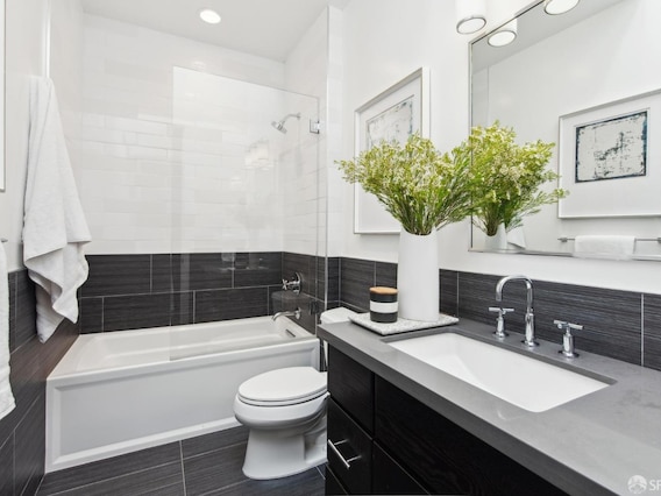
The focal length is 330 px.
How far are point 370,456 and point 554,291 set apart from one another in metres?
0.77

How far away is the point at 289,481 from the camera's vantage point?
64.7 inches

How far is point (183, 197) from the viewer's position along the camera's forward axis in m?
2.53

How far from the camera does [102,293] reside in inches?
98.6

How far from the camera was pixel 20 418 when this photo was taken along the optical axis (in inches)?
52.9

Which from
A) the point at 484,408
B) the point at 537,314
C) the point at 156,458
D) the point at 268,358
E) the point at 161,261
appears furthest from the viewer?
the point at 161,261

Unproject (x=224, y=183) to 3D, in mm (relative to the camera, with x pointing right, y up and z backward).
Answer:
(-831, 506, -2605)

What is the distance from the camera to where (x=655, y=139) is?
855 millimetres

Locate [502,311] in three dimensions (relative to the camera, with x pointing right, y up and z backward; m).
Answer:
(0.58, -0.21, -1.11)

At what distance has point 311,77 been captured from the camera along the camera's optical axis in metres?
2.62

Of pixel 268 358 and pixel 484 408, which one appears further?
pixel 268 358

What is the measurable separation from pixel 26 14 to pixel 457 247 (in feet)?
7.03

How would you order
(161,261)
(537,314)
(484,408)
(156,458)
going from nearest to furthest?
(484,408)
(537,314)
(156,458)
(161,261)

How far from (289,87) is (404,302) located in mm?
2500

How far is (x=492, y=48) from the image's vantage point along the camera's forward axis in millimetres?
1282

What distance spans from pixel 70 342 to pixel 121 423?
0.78m

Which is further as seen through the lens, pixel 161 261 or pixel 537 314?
pixel 161 261

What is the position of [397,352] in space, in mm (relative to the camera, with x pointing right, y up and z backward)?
(199, -308, -977)

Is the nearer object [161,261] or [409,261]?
[409,261]

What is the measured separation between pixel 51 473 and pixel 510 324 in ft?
7.45

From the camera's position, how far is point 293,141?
2.64m

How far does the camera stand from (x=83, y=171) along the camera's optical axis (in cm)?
247

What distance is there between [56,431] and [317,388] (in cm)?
136
